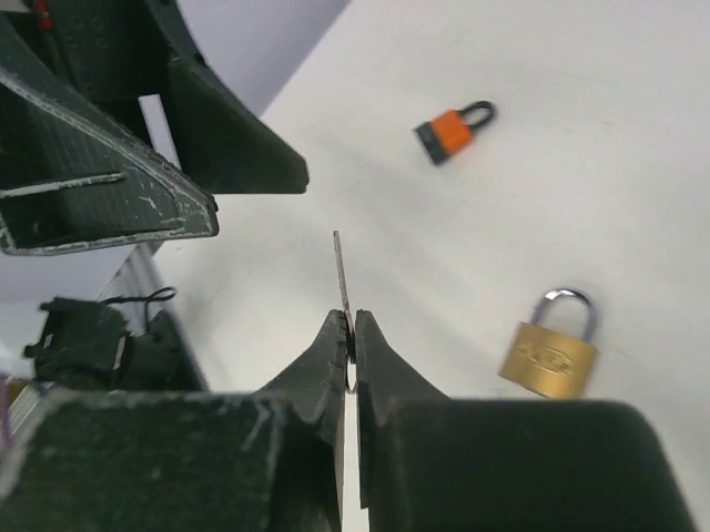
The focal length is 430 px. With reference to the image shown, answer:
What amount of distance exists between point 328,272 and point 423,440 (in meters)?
0.400

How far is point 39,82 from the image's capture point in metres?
0.137

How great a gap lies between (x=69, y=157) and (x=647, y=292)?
303 mm

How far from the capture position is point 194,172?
21.9 centimetres

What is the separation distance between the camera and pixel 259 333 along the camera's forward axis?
17.86 inches

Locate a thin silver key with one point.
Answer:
(342, 278)

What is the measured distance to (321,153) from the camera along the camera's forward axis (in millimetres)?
526

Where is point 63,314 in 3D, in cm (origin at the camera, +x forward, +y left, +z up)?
(42.2, 28.9, -4.5)

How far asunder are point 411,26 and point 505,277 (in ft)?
1.236

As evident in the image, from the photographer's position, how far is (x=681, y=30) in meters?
0.319

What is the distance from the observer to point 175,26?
204 mm

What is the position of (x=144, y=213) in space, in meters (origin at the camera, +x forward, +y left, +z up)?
(0.149, 0.074, 0.019)

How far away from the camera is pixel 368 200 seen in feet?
1.447

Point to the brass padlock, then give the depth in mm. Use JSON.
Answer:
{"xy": [549, 353], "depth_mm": 263}

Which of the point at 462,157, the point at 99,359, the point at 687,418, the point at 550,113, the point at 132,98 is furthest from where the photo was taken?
the point at 99,359

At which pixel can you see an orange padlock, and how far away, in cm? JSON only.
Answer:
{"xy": [455, 130], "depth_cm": 38.6}

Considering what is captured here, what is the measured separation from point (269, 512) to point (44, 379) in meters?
0.485

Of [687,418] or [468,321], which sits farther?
[468,321]

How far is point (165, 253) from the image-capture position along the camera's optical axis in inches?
25.97

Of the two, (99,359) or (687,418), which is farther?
(99,359)
